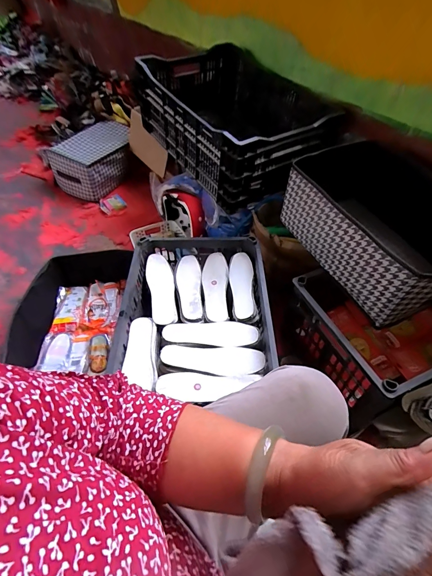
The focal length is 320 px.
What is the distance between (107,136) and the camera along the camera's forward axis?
165.4 cm

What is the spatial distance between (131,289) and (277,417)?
0.527m

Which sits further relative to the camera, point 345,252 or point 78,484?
point 345,252

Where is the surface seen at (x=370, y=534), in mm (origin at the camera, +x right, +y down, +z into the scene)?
(90, 143, 186)

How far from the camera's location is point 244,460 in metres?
0.255

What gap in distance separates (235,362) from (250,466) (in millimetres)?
450

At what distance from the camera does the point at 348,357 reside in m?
0.702

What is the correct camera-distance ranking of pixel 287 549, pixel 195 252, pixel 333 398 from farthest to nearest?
1. pixel 195 252
2. pixel 333 398
3. pixel 287 549

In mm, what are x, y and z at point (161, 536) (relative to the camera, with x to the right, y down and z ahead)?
(-41, 189, 242)

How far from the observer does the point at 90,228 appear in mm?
1426

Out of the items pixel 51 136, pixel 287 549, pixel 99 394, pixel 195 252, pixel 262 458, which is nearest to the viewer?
pixel 287 549

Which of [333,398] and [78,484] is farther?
[333,398]

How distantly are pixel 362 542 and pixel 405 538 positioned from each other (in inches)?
0.91

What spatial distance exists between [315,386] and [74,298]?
88.4 centimetres

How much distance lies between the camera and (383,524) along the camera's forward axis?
0.608 feet

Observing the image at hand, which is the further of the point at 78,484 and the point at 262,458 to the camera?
the point at 262,458

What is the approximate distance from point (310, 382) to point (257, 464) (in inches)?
7.77

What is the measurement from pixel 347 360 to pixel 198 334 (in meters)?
0.343

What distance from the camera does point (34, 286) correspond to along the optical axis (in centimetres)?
91.2

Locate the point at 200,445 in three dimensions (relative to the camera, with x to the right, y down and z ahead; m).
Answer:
(-0.014, 0.135, 0.274)

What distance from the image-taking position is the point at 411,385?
2.035 feet

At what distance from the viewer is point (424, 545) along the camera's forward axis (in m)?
0.174

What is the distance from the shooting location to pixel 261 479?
0.808 ft
